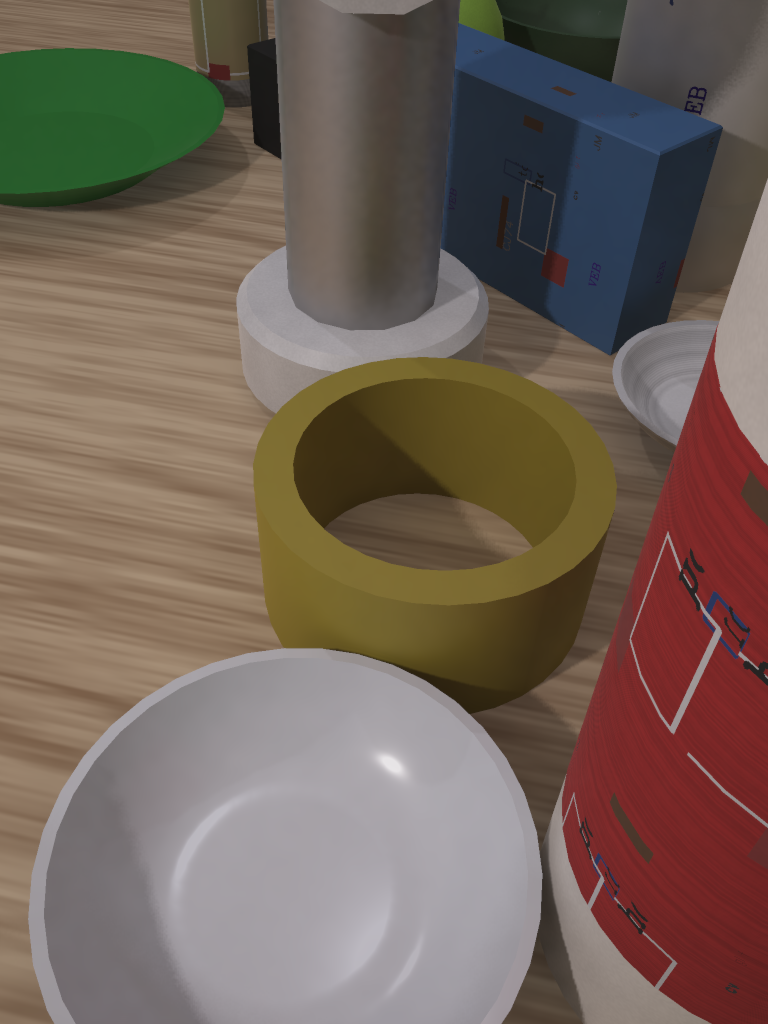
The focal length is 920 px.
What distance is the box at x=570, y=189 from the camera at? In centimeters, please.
34.4 centimeters.
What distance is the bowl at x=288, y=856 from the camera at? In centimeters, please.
21.6 centimeters.
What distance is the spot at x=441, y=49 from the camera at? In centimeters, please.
26.0 centimeters.
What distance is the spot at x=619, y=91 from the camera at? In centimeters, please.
34.5 centimeters.
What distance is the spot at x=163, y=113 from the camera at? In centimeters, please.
49.7 centimeters.
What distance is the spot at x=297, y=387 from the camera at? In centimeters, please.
31.4 centimeters.
